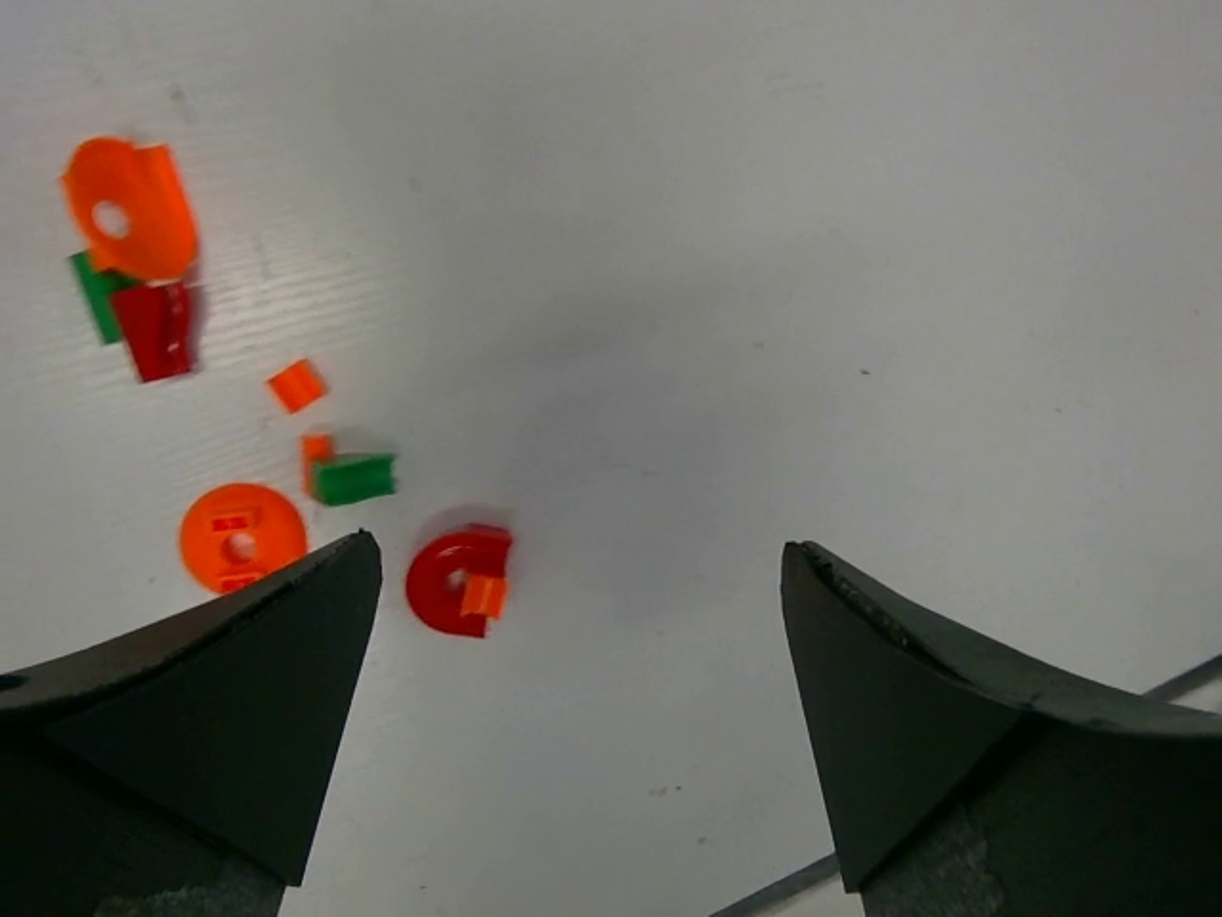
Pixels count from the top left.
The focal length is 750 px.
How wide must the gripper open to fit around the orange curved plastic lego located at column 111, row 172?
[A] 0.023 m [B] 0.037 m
B
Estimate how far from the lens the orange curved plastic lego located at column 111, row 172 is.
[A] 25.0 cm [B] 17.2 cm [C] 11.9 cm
A
